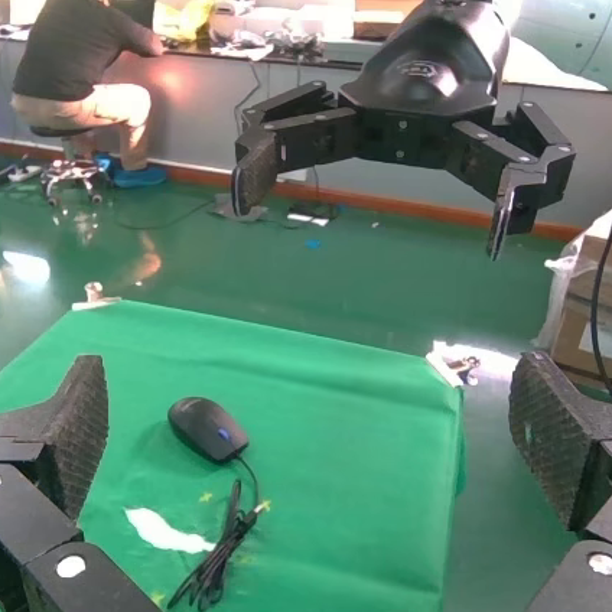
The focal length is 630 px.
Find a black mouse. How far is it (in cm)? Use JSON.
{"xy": [208, 429], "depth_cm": 71.9}
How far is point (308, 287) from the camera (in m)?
2.53
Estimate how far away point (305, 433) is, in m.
0.76
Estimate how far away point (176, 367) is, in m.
0.85
